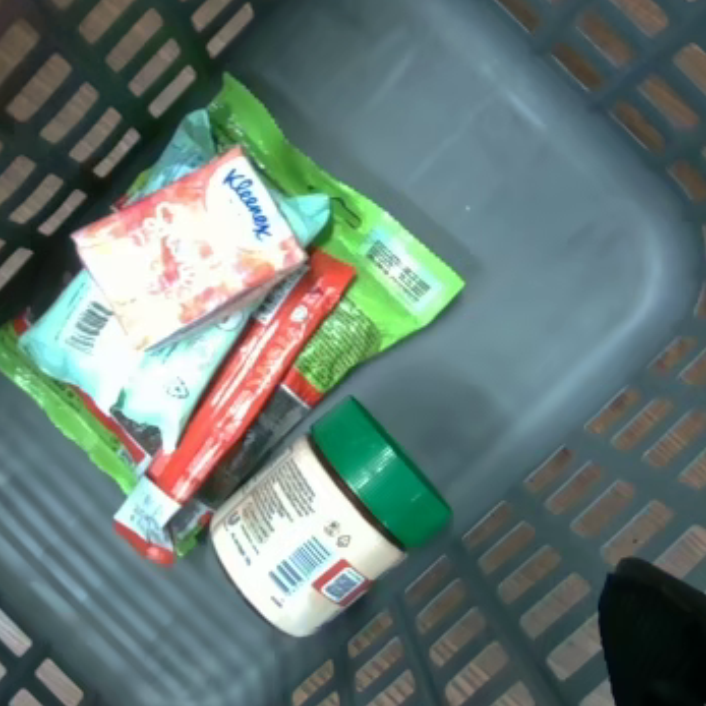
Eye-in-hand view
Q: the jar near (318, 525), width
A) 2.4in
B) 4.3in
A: A
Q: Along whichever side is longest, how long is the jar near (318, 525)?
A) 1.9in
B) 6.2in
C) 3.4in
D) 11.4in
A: C
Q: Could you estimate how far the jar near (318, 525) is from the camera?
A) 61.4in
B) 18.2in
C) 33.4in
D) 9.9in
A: D
